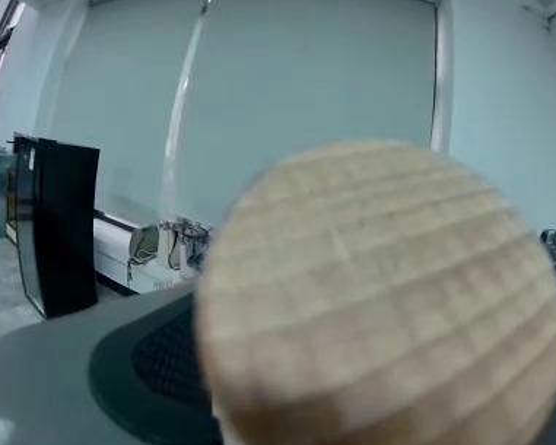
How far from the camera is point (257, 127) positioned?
1318mm

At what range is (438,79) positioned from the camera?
96.9cm

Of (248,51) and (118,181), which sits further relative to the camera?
(118,181)

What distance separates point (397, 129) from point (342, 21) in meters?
0.850

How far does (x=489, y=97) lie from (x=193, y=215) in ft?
6.832

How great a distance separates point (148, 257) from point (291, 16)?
1.906m

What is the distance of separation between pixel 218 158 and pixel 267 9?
114.2 centimetres

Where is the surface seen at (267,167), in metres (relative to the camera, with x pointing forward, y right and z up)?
(1.357, -0.069, 0.345)

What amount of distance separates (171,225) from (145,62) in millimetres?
1339

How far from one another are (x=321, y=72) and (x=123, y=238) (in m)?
1.866

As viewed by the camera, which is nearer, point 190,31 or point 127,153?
point 190,31

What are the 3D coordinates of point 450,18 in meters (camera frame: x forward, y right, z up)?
(0.731, 1.062, 1.247)

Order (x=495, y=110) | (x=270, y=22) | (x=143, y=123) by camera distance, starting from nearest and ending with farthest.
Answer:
(x=495, y=110) → (x=270, y=22) → (x=143, y=123)

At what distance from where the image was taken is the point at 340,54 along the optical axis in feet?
3.594

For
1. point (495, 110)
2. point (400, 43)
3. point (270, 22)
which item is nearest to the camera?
point (495, 110)

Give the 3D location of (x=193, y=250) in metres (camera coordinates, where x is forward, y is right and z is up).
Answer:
(1.268, -0.480, -0.166)

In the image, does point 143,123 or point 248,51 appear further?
point 143,123

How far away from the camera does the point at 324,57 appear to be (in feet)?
3.682

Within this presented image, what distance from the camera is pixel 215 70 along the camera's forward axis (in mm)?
1295

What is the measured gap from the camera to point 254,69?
123.6 centimetres

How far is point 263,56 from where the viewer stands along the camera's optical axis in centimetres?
120.3

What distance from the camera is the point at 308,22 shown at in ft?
3.550

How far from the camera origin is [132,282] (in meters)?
1.437
